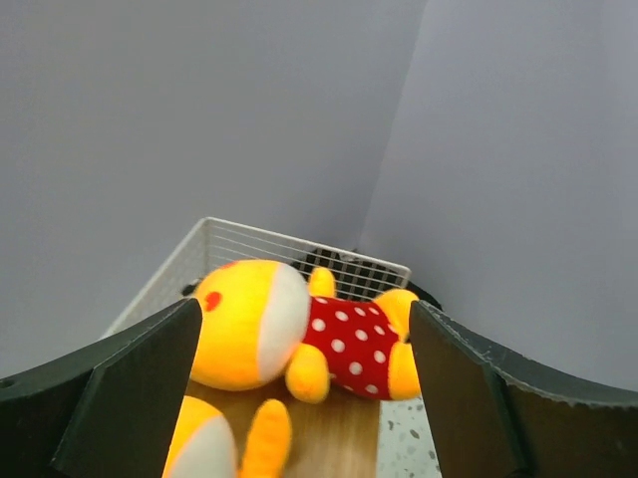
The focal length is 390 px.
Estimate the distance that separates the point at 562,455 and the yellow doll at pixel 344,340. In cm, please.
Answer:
It comes to 22.8 centimeters.
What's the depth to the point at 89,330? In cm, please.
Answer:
I'd estimate 66.7 centimeters.
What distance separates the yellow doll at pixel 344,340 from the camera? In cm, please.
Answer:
The camera is 28.0 centimeters from the yellow doll at pixel 344,340.
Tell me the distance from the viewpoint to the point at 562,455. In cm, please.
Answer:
It's 5.6 centimeters away.
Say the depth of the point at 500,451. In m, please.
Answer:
I'd say 0.072 meters.
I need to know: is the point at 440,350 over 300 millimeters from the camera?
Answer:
no
